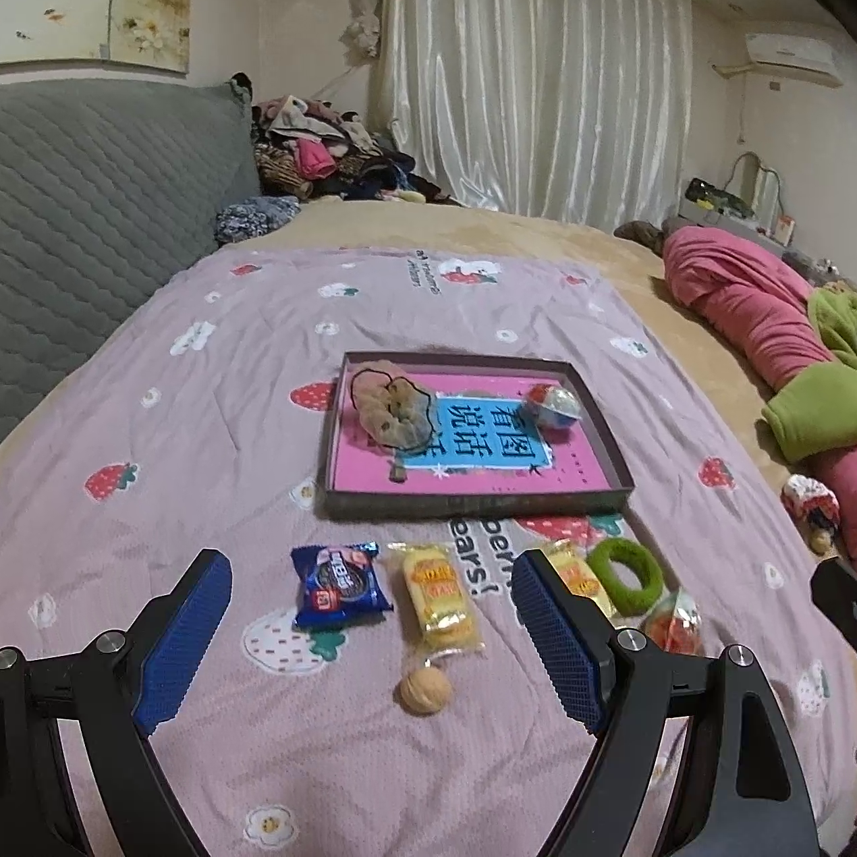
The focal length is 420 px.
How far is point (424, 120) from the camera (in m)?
1.91
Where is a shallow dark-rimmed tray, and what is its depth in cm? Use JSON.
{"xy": [477, 503], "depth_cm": 36.4}
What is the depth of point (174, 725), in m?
0.21
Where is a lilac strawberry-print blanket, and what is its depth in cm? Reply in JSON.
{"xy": [126, 453], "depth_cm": 40.8}
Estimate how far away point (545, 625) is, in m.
0.09
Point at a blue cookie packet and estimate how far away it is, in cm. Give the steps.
Location: (340, 586)
Edges: (301, 589), (379, 583)
Span in pixels = √((379 - 301)² + (589 - 583)²) = 78 px
Physical span ≈ 5.7 cm
Depth = focal length · physical span / span in pixels = 420 · 5.7 / 78 = 30.7 cm
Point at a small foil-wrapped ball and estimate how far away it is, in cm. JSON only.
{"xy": [551, 405], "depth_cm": 43.1}
